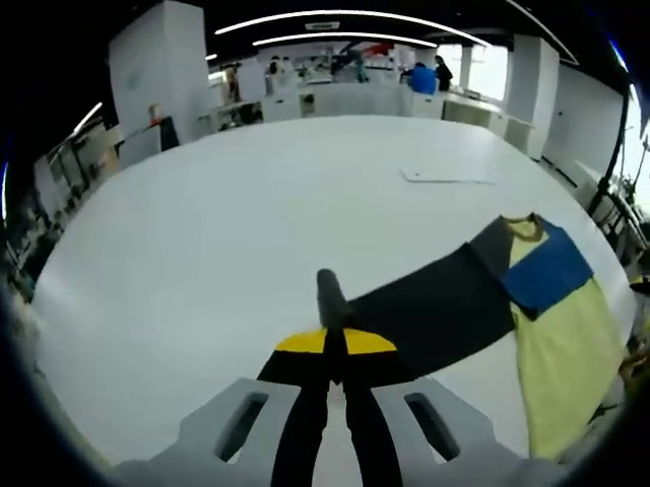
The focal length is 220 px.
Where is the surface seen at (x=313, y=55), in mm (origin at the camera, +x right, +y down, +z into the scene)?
(-487, -4538, 3841)

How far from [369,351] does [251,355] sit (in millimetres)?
167

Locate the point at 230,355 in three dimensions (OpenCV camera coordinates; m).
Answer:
(-0.113, 0.127, 0.193)

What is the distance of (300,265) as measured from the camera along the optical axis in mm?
281

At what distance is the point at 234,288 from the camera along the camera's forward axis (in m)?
0.256

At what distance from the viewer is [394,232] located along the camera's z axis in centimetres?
31.4

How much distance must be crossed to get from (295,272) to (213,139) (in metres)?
0.885

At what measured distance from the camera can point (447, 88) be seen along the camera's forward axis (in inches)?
115.53

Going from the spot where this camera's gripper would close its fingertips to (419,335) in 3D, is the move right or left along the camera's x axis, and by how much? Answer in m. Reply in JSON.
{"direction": "right", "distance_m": 0.095}

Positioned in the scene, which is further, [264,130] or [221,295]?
[264,130]

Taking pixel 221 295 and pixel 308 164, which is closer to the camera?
pixel 221 295

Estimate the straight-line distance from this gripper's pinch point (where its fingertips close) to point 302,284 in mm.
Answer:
139

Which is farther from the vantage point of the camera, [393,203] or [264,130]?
[264,130]

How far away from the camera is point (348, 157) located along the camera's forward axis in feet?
1.684

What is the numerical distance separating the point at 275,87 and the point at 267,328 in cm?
236.6

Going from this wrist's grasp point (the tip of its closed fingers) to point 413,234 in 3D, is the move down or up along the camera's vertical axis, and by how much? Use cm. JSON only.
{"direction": "up", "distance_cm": 5.8}

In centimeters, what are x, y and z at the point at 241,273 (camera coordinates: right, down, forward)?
(-12.5, 4.5, 27.3)

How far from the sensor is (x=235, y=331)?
21.5 cm

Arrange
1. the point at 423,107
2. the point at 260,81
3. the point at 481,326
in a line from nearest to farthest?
1. the point at 481,326
2. the point at 260,81
3. the point at 423,107

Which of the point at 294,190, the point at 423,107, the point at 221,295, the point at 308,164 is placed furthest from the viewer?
the point at 423,107

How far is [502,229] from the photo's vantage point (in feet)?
0.968

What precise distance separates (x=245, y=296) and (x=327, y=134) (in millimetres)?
602

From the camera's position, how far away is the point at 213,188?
45.5 cm

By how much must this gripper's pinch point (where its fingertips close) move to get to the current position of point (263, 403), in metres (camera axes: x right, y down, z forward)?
(-0.021, 0.005, -0.069)

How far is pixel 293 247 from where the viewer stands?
0.305 metres

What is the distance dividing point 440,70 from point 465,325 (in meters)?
4.662

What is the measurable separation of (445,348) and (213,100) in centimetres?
259.4
